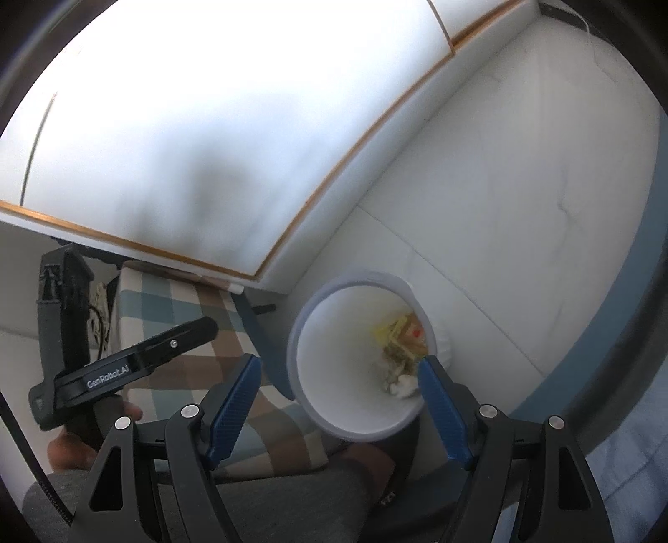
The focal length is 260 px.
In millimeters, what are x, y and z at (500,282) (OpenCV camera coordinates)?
(285, -12, 398)

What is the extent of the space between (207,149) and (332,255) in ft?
1.240

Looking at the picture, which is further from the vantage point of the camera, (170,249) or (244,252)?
(244,252)

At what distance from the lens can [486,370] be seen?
385mm

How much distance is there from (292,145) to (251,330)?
1.211ft

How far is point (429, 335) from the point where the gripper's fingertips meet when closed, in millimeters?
147

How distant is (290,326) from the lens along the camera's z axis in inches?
25.85

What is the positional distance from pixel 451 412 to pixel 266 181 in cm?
46.1

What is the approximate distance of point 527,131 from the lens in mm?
378

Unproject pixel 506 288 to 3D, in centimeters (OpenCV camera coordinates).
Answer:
(29.4, -0.1, 38.9)

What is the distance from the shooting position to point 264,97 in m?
0.309

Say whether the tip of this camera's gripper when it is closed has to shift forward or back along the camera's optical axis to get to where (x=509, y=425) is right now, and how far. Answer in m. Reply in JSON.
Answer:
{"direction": "back", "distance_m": 0.068}

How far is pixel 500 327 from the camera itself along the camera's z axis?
0.385 meters

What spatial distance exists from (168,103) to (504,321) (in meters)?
0.634

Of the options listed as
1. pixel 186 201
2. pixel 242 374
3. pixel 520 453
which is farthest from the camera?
pixel 186 201

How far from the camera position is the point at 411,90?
0.429 metres

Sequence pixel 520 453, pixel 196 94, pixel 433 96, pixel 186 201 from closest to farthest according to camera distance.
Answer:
pixel 520 453 → pixel 196 94 → pixel 186 201 → pixel 433 96

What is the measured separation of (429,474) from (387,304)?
1.040 feet

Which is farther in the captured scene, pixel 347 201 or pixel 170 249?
pixel 347 201

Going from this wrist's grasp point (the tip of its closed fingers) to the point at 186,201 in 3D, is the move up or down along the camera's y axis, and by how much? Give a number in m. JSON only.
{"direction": "up", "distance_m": 0.184}

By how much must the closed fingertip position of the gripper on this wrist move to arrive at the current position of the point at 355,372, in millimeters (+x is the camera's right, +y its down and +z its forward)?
(23, 108, 301)

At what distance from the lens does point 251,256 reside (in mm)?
529

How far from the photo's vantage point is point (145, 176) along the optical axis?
27.8cm

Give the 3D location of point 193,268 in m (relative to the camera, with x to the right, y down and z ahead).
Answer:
(-0.290, -0.041, 0.448)

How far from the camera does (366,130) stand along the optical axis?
18.11 inches

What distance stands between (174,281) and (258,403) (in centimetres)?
28.9

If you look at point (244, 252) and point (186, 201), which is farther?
point (244, 252)
